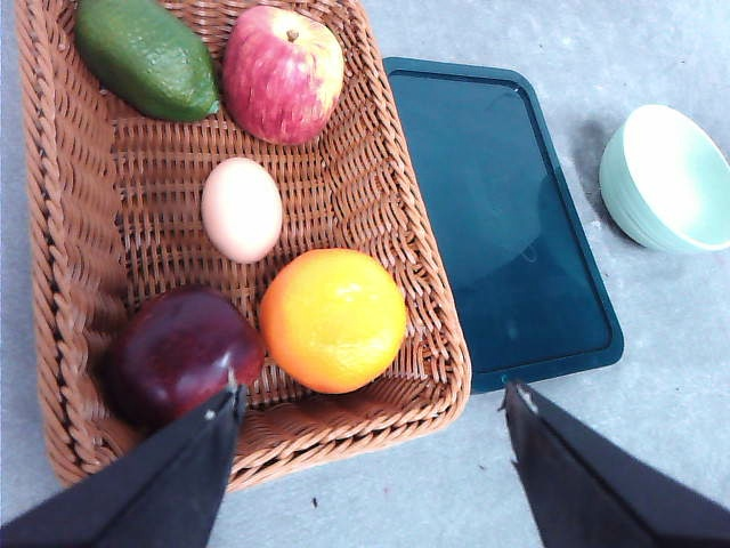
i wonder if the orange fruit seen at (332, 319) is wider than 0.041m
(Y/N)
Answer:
Y
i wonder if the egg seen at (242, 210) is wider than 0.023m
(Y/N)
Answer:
Y
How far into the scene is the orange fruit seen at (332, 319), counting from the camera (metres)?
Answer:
0.253m
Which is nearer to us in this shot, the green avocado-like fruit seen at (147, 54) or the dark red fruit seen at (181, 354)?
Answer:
the dark red fruit
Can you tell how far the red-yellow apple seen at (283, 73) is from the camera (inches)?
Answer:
11.3in
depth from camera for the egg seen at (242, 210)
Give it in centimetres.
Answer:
27.8cm
